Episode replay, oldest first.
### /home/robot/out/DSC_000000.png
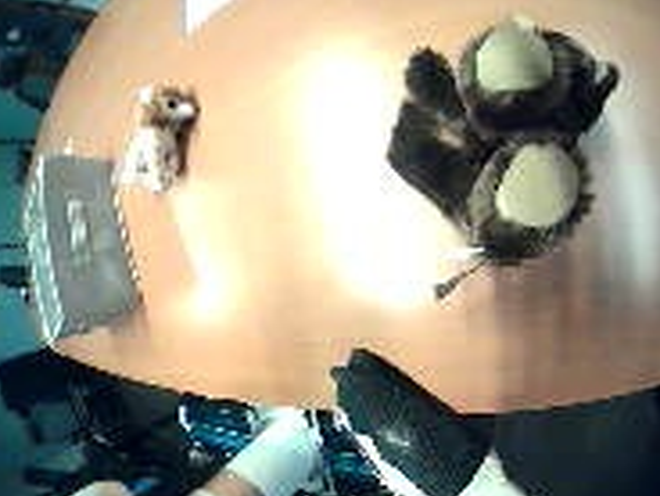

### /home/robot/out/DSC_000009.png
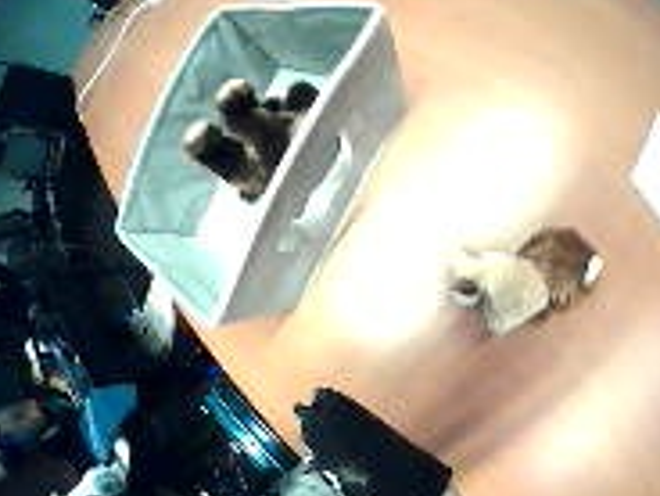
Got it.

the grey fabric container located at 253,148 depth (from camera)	32.4 cm
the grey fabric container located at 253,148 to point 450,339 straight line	33.6 cm
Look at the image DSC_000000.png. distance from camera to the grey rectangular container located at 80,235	37.5 cm
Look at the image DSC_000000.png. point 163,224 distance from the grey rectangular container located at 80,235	17.6 cm
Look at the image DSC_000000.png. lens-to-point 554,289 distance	19.8 cm
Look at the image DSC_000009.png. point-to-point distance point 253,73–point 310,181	26.5 cm
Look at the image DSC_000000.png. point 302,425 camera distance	34.0 cm
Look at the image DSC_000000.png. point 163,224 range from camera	40.3 cm
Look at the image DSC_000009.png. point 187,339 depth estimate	103.1 cm
